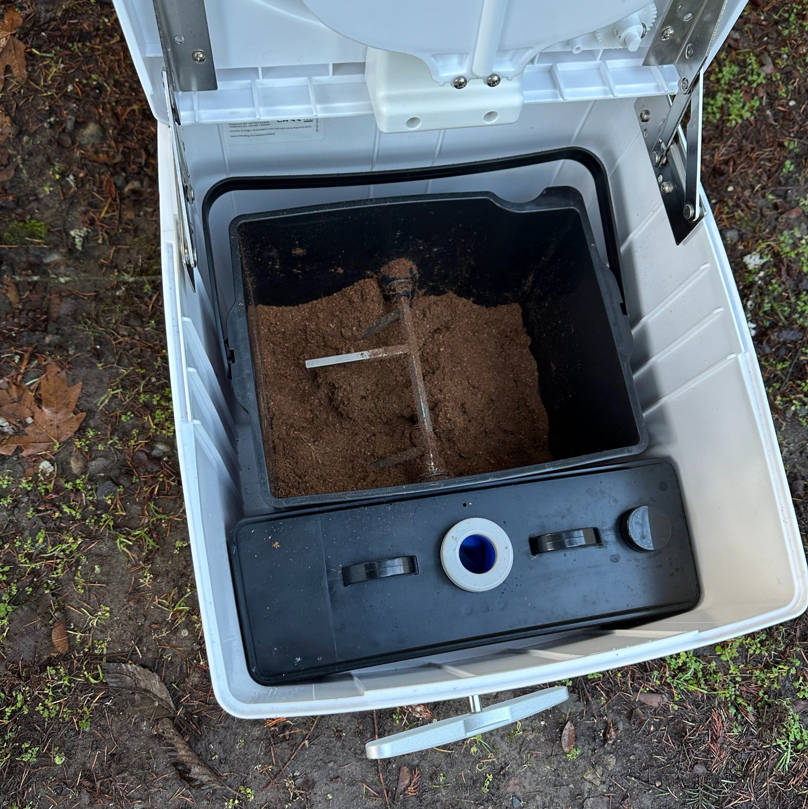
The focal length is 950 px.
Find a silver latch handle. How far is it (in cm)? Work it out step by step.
Location: (466, 724)
Edge pixels: (366, 755), (568, 693)
Size in pixels = √((568 - 366)² + (755 - 693)²) = 211 px
True size ≈ 14.3 cm
Depth = focal length × true size / size in pixels = 950 × 14.3 / 211 = 64.4 cm
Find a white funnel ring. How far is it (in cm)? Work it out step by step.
Location: (477, 555)
Edge pixels: (461, 520), (491, 589)
Size in pixels = √((491 - 461)² + (589 - 520)²) = 75 px
True size ≈ 5.2 cm
Depth = focal length × true size / size in pixels = 950 × 5.2 / 75 = 65.9 cm
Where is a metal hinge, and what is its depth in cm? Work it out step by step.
Location: (182, 187)
Edge pixels: (165, 70), (195, 289)
Size in pixels = √((195 - 165)² + (289 - 70)²) = 221 px
True size ≈ 15.1 cm
Depth = focal length × true size / size in pixels = 950 × 15.1 / 221 = 64.9 cm
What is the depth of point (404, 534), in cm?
66.5
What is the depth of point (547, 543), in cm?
66.2
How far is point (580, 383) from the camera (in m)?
0.758
